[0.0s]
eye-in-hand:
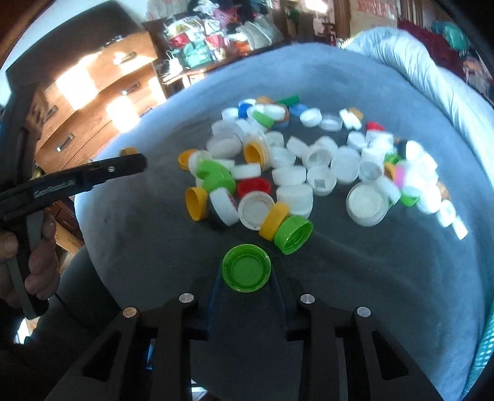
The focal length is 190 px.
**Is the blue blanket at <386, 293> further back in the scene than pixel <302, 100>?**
No.

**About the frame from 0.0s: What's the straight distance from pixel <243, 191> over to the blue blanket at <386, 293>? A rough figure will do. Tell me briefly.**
Straight-line distance, pixel <243, 191> to the blue blanket at <386, 293>: 15cm.

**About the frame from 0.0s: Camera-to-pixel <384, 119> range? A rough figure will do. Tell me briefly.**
The range from the camera to pixel <384, 119> is 25cm.

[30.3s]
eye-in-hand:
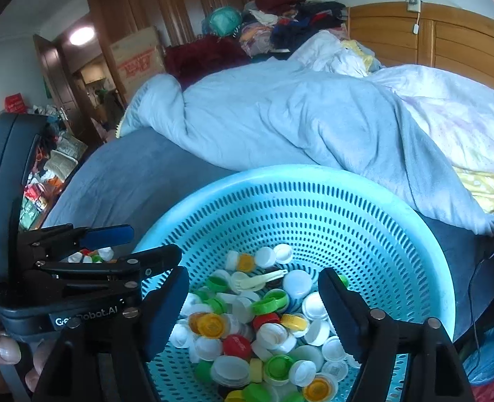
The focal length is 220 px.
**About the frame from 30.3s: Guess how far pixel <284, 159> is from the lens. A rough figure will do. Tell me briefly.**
From the lens, pixel <284, 159> is about 48cm away.

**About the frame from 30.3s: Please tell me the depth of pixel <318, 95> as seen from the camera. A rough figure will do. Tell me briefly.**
In camera coordinates, pixel <318, 95> has a depth of 51cm.

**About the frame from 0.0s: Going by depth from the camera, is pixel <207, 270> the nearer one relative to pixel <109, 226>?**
Yes.

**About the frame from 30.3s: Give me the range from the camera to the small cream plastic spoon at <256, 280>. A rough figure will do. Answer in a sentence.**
The distance between the camera and the small cream plastic spoon at <256, 280> comes out to 28cm.

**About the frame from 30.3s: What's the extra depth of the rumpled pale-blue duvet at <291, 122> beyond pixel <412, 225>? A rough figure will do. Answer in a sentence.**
The distance from the camera to the rumpled pale-blue duvet at <291, 122> minus the distance to pixel <412, 225> comes out to 31cm.

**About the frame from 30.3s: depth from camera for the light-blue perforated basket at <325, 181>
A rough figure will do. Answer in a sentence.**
Seen from the camera, the light-blue perforated basket at <325, 181> lies at a depth of 27cm.

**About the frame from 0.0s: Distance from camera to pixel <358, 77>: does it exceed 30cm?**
Yes.

